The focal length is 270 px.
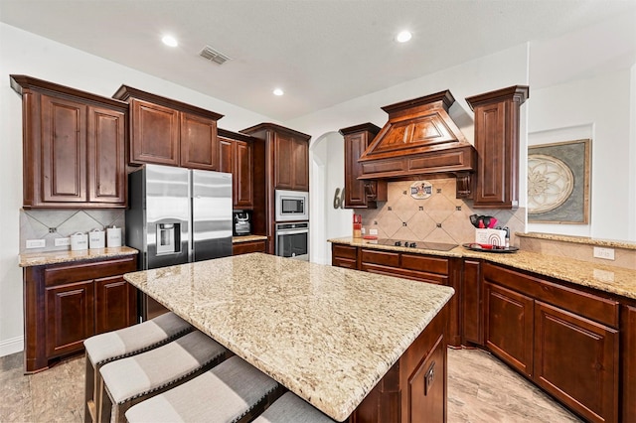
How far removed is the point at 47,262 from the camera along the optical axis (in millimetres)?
2209

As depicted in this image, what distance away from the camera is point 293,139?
4.53 metres

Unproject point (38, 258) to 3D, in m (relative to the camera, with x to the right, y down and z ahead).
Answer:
(-2.38, 0.40, 2.28)

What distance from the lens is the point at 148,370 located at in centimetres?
113

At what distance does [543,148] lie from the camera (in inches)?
150

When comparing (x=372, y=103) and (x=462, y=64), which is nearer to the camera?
(x=462, y=64)

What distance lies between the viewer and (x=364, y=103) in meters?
4.18

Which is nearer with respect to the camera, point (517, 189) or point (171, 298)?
point (171, 298)

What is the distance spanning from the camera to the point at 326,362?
72 centimetres

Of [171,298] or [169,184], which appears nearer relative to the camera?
[171,298]

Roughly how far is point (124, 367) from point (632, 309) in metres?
2.53

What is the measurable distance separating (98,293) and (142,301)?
0.40 metres

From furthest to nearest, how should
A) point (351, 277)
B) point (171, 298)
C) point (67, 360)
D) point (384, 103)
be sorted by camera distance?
point (384, 103) → point (67, 360) → point (351, 277) → point (171, 298)

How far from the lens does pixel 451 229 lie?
10.7ft

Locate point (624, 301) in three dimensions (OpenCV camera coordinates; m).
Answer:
(1.69, 0.50, 1.48)

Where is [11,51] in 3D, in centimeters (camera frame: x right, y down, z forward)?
(-295, -154, 257)

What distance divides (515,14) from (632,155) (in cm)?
244

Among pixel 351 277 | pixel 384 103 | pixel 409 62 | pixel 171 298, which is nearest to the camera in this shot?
pixel 171 298

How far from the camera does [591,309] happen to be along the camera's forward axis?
5.31 ft

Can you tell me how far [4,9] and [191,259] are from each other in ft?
9.05

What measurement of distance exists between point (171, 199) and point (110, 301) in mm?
1121

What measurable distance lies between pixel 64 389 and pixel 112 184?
183 cm

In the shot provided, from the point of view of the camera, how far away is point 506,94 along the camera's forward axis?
2.63m
